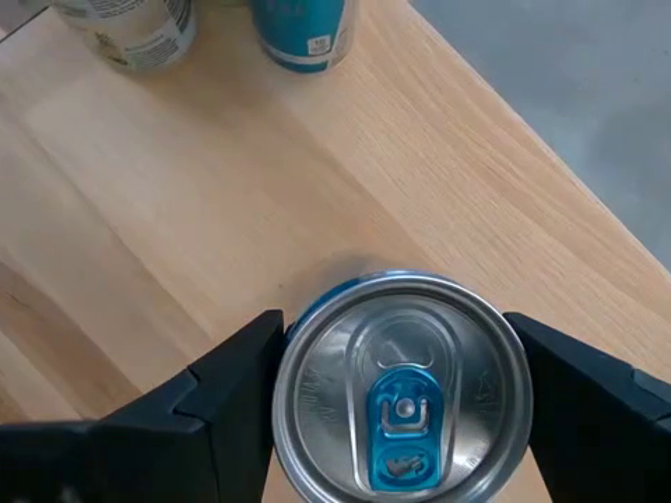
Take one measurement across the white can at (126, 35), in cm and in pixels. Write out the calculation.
Physical size ≈ 5.1 cm
Opposite edges: (81, 35), (195, 35)
Apparent size = 195 - 81 = 114 px
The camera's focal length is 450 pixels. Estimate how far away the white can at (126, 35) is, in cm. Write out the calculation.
Depth = focal length * physical size / apparent size = 450 * 5.1 / 114 = 20.1 cm
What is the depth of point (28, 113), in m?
0.23
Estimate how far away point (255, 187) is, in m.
0.23
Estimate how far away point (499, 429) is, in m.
0.09
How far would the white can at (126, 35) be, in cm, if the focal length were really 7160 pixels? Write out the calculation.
Depth = focal length * physical size / apparent size = 7160 * 5.1 / 114 = 320.3 cm
